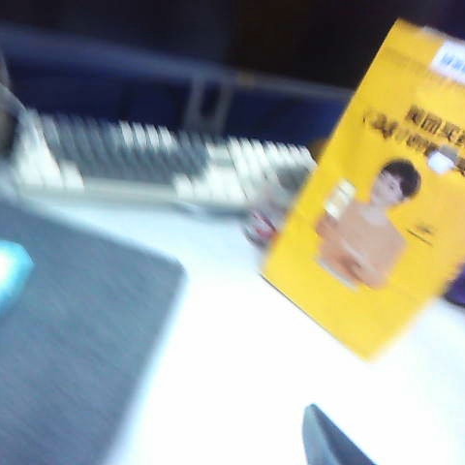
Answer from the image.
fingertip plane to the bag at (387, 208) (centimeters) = 29
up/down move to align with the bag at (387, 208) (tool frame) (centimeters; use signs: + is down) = 9
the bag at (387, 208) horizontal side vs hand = right
